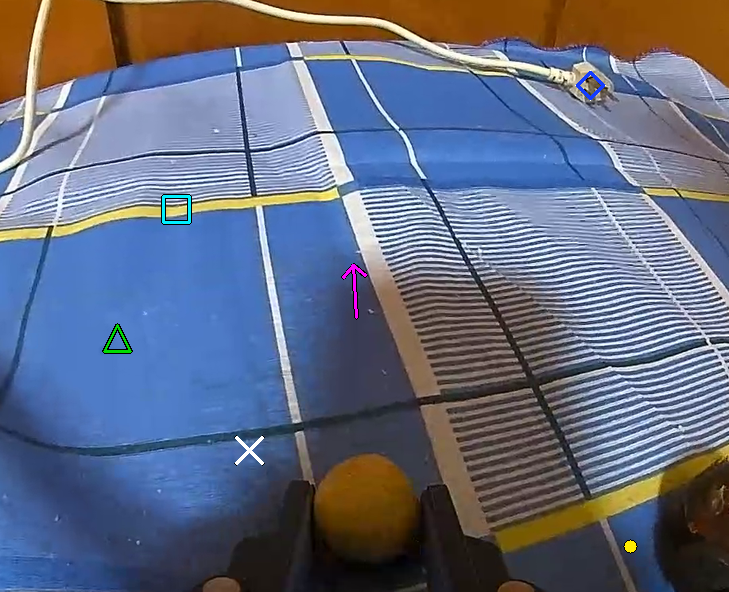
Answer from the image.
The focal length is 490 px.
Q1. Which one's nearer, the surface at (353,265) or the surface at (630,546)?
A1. The surface at (630,546).

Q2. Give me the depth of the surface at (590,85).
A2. 32.9cm.

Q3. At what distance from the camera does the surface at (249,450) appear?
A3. 12.7cm.

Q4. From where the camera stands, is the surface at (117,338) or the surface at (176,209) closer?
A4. The surface at (117,338).

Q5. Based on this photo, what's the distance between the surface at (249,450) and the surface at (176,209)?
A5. 11.8cm.

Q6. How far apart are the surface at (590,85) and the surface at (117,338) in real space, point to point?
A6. 36.3cm.

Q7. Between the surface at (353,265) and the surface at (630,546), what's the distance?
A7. 13.5cm.

